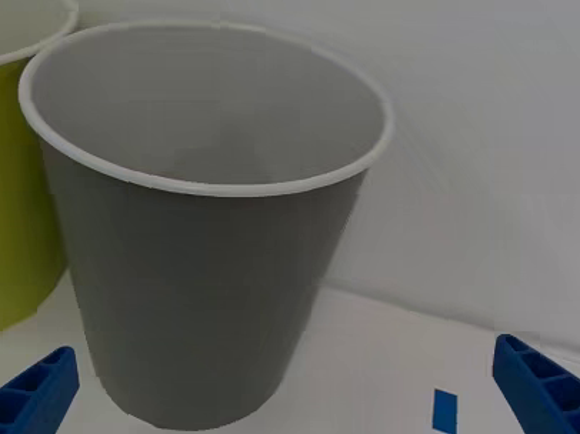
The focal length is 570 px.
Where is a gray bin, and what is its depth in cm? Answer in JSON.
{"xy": [205, 223], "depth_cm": 25.3}
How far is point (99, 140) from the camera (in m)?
0.385
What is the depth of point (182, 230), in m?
0.258
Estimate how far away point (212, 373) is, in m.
0.352
